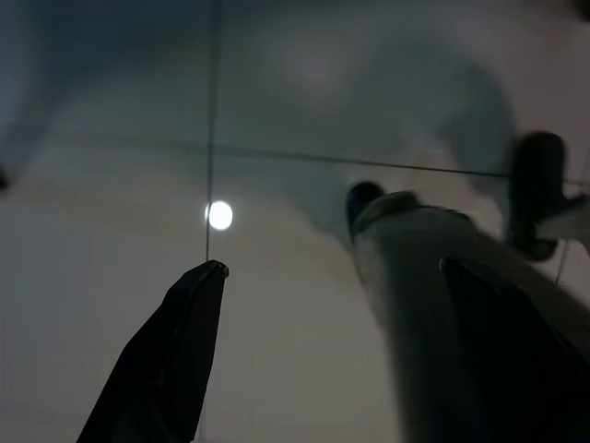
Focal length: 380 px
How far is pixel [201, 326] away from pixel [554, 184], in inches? About 22.5 in apart.
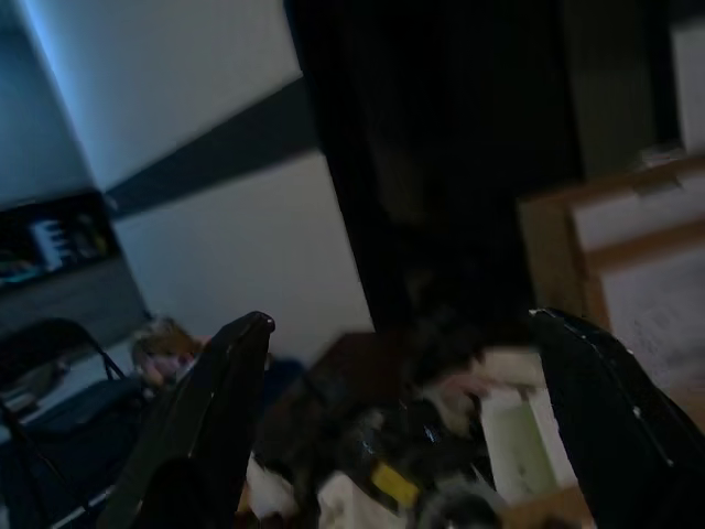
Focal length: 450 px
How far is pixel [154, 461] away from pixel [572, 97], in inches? About 37.0 in apart.
